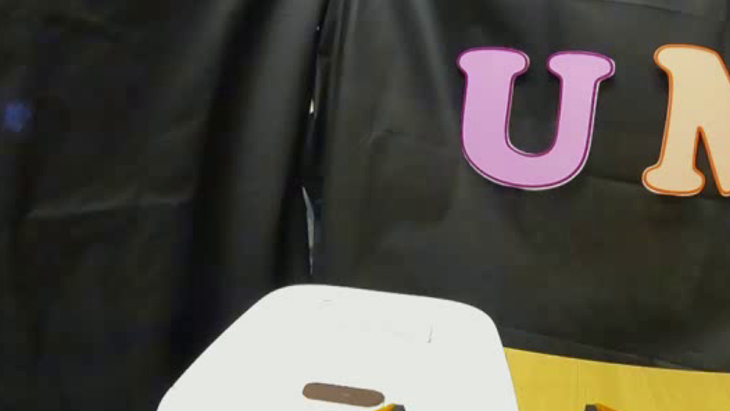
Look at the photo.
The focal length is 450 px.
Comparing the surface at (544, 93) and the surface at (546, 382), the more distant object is the surface at (544, 93).
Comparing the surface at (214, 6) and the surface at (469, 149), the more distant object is the surface at (469, 149).
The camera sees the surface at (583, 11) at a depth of 68.8 centimetres.
